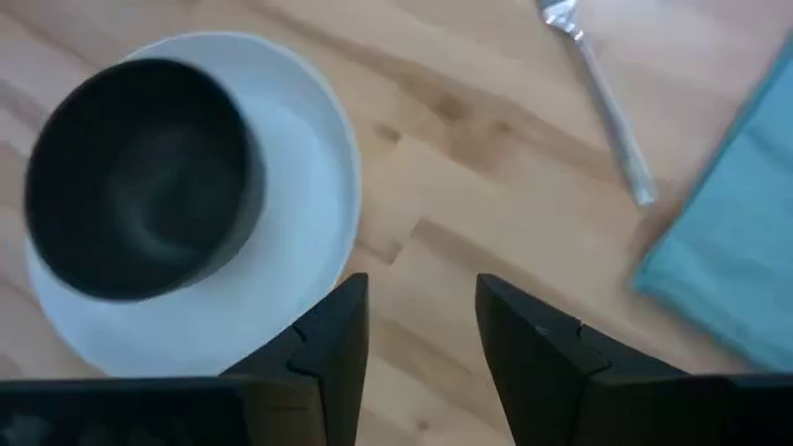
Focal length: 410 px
With respect to the gripper, is the teal napkin @ (744,259) located on the left or on the right?
Answer: Right, as far as I can tell.
how much sideways and how much vertical for the gripper to target the fork @ (595,74)
(in centimetres)
Answer: Go 13.4cm right and 5.3cm up.
How far does the hand need to go straight ahead to be even with the teal napkin @ (744,259) in centimetres?
Answer: I'd say 12.8cm.
How much approach distance remains between the fingertips and the fork @ (595,74) in centimetres?
Answer: Close to 21.4cm.
